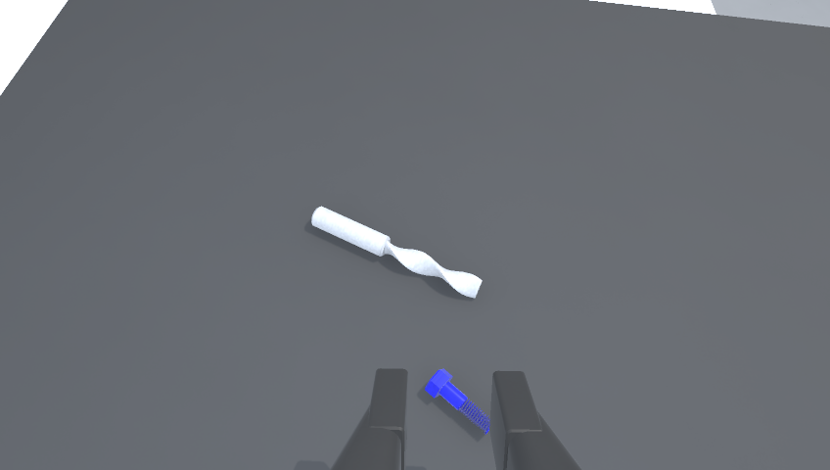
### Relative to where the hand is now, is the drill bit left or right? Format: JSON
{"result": "left"}

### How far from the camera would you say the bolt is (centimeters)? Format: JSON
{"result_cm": 20.0}

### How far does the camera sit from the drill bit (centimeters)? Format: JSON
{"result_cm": 23.1}

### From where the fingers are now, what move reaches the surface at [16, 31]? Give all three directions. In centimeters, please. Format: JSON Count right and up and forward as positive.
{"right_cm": -22.7, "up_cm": 11.2, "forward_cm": 17.2}

